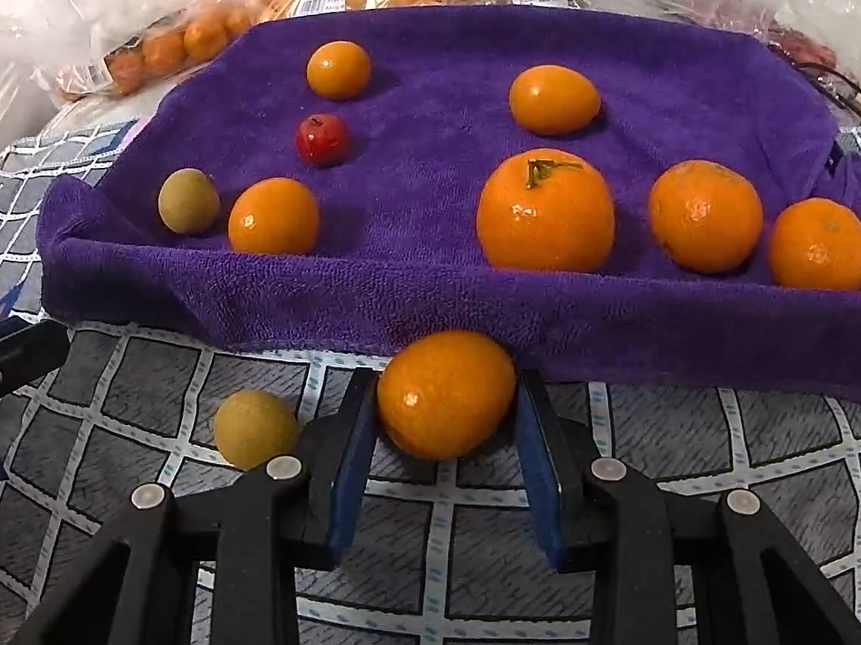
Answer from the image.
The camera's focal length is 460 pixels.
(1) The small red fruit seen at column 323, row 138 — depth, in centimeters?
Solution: 18.7 centimeters from the camera.
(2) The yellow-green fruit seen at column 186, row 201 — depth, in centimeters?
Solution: 16.2 centimeters from the camera.
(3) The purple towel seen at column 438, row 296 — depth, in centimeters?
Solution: 11.2 centimeters from the camera.
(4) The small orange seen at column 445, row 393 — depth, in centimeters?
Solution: 10.0 centimeters from the camera.
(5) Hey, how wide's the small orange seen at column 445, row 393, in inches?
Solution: Probably around 1.4 inches.
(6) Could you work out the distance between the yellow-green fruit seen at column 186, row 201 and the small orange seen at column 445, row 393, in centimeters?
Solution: Close to 13.3 centimeters.
